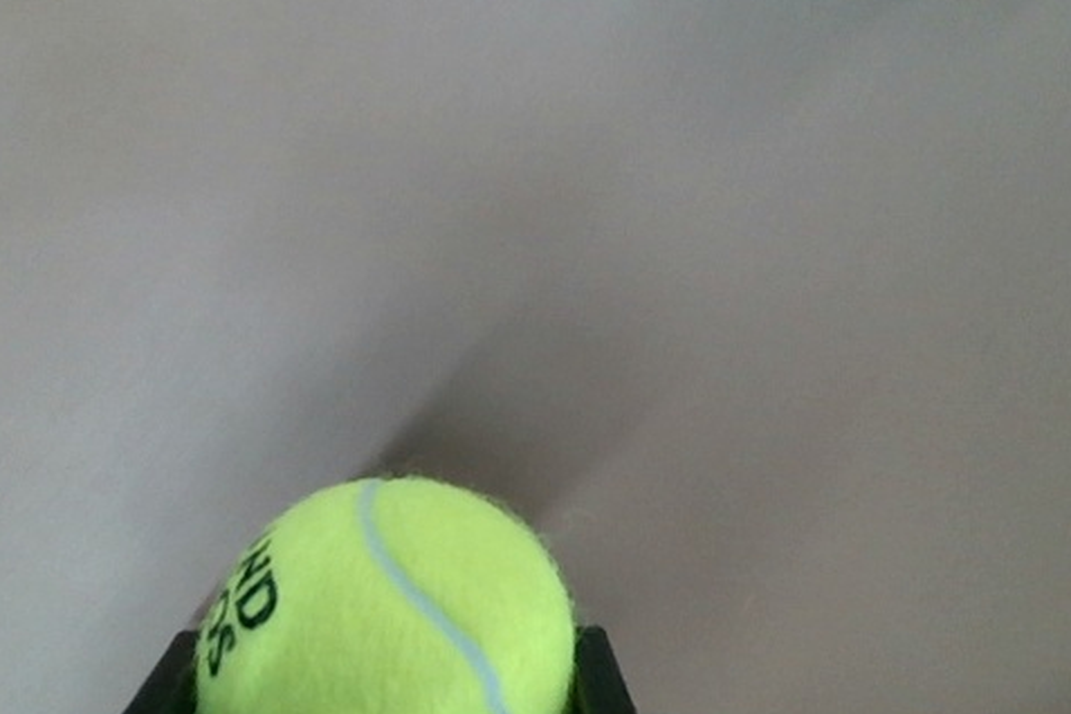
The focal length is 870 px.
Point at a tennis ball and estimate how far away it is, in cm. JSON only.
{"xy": [385, 645], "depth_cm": 11.9}
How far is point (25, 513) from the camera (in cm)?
42.7
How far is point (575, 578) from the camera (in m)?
0.42
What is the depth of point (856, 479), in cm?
39.7
